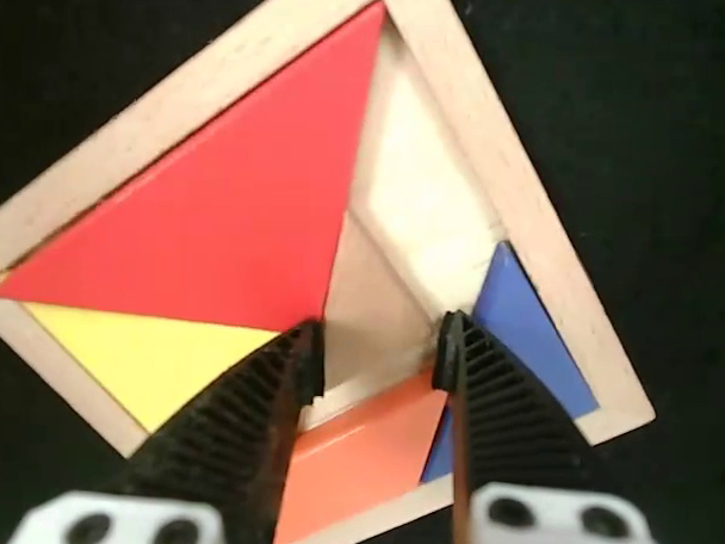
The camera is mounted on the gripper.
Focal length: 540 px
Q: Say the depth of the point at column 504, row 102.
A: 10.7 cm or so.
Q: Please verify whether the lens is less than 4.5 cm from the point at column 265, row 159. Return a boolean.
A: false
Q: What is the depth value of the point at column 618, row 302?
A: Depth: 12.7 cm.
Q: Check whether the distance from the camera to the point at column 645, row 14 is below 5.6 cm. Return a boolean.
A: false
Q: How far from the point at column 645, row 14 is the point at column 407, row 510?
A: ~12.8 cm
